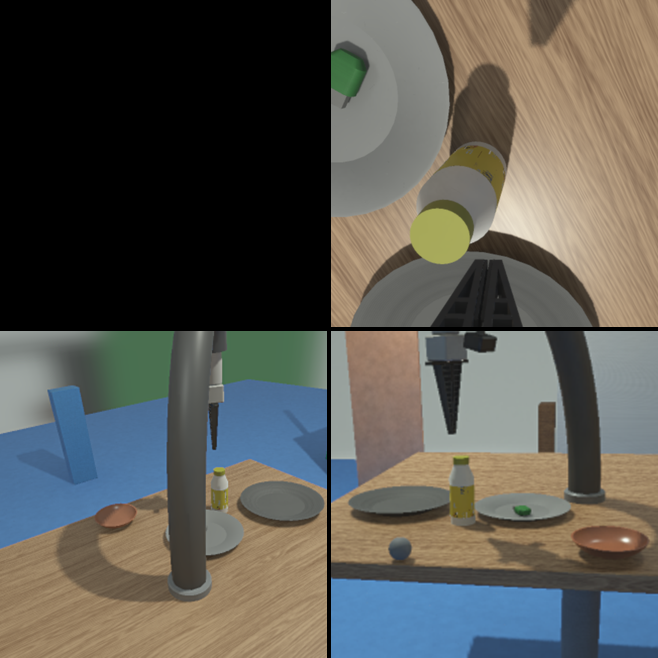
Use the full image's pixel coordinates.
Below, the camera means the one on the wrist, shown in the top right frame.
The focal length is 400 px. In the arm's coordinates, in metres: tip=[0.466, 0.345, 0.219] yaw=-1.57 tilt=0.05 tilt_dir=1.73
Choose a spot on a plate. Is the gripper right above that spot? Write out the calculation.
Plate: at (373, 122)
Going straight down, the gripper lands at: (515, 161)
Error right in the image ≈ -0.110 m
Error up in the image ≈ 0.027 m
Image right, in the arm's axes = (cos(yaw), sin(yaw)) = (cos(-1.57), sin(-1.57)) = (0.001, -1.000)
Image up, in the arm's axes = (-sin(yaw), cos(yaw)) = (1.000, 0.001)
Move = error right × image right + error up × image up = -0.110 × (0.001, -1.000) + 0.027 × (1.000, 0.001) = (0.027, 0.110) m
New position = tip + move = (0.466, 0.345) + (0.027, 0.110) = (0.493, 0.455) m
Length of the move = √(0.027² + 0.110²) = 0.113 m
Lined up (within 0.02 m)? 0.113 ≥ 0.02, so no
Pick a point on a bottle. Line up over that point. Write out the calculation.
Bottle: at (458, 203)
Going straight down, the gripper lands at: (515, 161)
Error right in the image ≈ -0.024 m
Error up in the image ≈ 0.004 m
Image right, in the arm's axes = (cos(yaw), sin(yaw)) = (cos(-1.57), sin(-1.57)) = (0.001, -1.000)
Image up, in the arm's axes = (-sin(yaw), cos(yaw)) = (1.000, 0.001)
Move = error right × image right + error up × image up = -0.024 × (0.001, -1.000) + 0.004 × (1.000, 0.001) = (0.004, 0.024) m
New position = tip + move = (0.466, 0.345) + (0.004, 0.024) = (0.470, 0.369) m
Length of the move = √(0.004² + 0.024²) = 0.024 m
Already lined up (within 0.02 m)? 0.024 ≥ 0.02, so no
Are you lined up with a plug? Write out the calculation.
Plug: at (340, 77)
Going straight down, the gripper lands at: (515, 161)
Error right in the image ≈ -0.124 m
Error up in the image ≈ 0.061 m
Image right, in the arm's axes = (cos(yaw), sin(yaw)) = (cos(-1.57), sin(-1.57)) = (0.001, -1.000)
Image up, in the arm's axes = (-sin(yaw), cos(yaw)) = (1.000, 0.001)
Move = error right × image right + error up × image up = -0.124 × (0.001, -1.000) + 0.061 × (1.000, 0.001) = (0.061, 0.124) m
New position = tip + move = (0.466, 0.345) + (0.061, 0.124) = (0.527, 0.469) m
Length of the move = √(0.061² + 0.124²) = 0.138 m
Lined up (within 0.02 m)? 0.138 ≥ 0.02, so no
